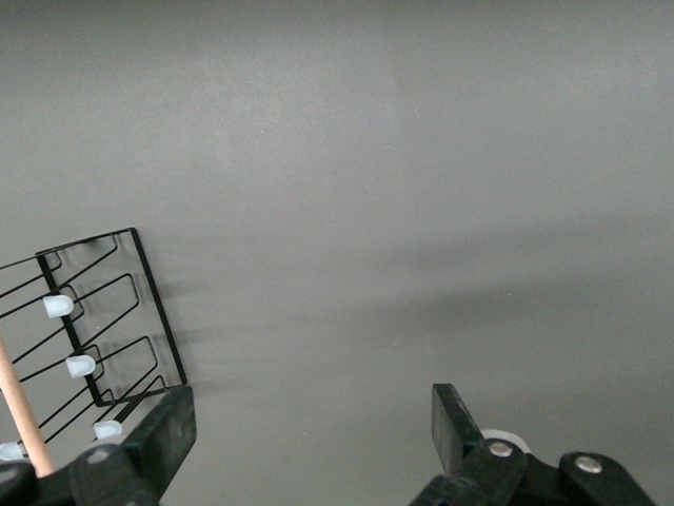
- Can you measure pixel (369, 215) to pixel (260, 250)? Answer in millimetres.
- 142 millimetres
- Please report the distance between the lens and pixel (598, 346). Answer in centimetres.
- 52.7 centimetres
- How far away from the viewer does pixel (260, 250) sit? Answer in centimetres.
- 51.2 centimetres
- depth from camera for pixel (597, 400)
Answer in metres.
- 0.542 metres
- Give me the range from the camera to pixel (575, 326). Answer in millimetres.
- 522 millimetres
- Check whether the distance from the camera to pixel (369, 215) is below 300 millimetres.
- nope
